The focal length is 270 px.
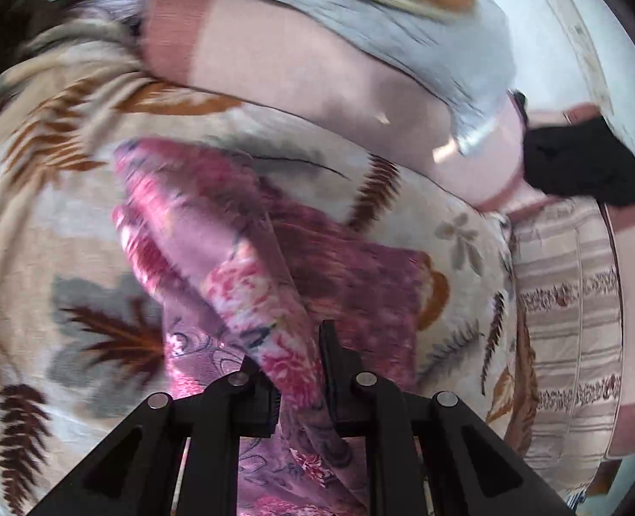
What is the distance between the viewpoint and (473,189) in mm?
469

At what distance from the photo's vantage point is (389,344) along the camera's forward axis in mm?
265

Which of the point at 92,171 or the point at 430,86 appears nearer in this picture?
the point at 92,171

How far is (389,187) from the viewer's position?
365 millimetres

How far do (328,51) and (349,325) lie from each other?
30.6cm

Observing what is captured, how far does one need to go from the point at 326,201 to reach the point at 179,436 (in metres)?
0.270

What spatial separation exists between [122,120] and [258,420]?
299mm

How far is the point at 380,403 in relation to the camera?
0.065m

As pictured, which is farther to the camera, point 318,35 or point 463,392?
point 463,392

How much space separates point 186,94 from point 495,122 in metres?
0.411

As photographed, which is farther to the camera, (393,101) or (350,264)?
(393,101)

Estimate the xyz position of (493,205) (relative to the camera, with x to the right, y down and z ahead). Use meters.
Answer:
(0.428, -0.125, 0.531)

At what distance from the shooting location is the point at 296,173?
28.6 centimetres

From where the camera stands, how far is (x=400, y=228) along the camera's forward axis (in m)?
0.350

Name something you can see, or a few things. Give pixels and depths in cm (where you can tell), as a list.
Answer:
- black cloth [581,162]
- cream leaf-print blanket [56,218]
- purple-and-pink floral garment [245,253]
- pink pillow [297,80]: 27.9 cm

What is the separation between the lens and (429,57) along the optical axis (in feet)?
0.653

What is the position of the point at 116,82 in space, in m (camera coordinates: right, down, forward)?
(-0.232, -0.210, 0.191)

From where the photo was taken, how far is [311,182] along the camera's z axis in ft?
0.960
